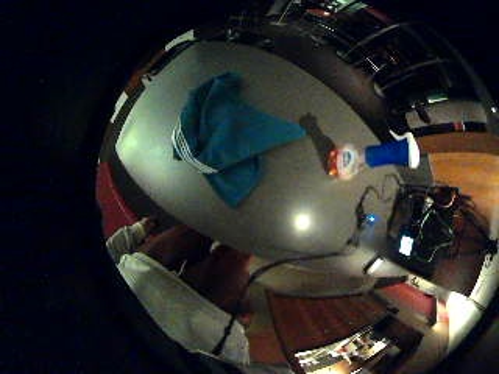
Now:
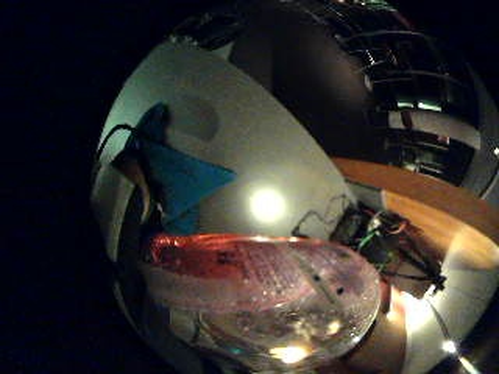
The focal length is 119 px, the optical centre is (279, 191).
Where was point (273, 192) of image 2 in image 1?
hidden
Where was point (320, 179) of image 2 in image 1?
hidden
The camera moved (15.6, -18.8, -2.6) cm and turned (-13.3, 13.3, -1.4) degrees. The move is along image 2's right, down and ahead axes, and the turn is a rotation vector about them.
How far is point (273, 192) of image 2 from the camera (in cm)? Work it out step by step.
Same point in image 1: hidden, so can't triangulate
Depth ≈ 42.4 cm
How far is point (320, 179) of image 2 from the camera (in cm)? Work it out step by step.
Same point in image 1: hidden, so can't triangulate
Depth ≈ 50.2 cm
